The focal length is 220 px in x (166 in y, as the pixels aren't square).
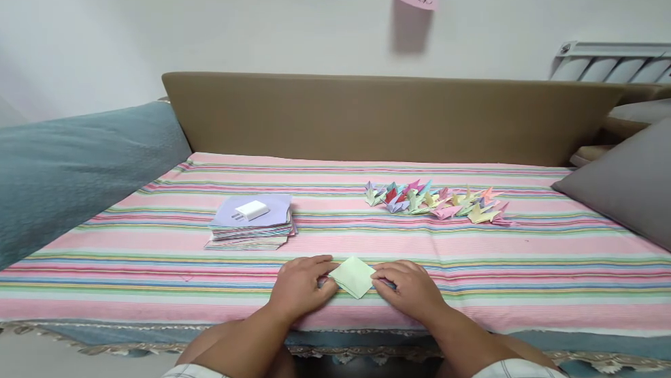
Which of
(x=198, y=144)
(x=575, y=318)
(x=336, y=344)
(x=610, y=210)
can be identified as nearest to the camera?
(x=575, y=318)

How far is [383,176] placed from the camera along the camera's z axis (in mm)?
741

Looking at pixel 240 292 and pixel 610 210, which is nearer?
pixel 240 292

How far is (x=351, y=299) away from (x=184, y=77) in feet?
3.14

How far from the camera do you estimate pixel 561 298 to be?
0.31 metres

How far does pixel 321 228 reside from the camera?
1.568 ft

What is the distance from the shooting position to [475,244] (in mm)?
423

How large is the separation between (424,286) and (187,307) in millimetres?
373

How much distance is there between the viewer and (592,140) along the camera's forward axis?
0.83 meters

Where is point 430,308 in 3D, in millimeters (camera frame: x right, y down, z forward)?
(129, 214, 268)

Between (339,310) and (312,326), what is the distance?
0.06 meters

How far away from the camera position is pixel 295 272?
0.31 m

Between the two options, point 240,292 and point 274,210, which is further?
point 274,210

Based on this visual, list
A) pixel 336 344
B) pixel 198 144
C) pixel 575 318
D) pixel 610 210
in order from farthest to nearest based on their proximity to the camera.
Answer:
pixel 198 144
pixel 610 210
pixel 336 344
pixel 575 318

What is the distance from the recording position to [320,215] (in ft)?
1.75

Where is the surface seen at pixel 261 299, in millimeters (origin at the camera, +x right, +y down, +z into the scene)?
(-119, 235, 339)

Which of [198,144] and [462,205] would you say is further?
[198,144]

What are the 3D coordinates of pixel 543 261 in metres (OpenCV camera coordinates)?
(0.402, 0.185, 0.379)

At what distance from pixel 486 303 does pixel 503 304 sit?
2.5 cm

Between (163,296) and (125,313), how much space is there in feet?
0.31

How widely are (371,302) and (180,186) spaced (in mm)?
681

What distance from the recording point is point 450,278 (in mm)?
363

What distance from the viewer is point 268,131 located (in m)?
0.79
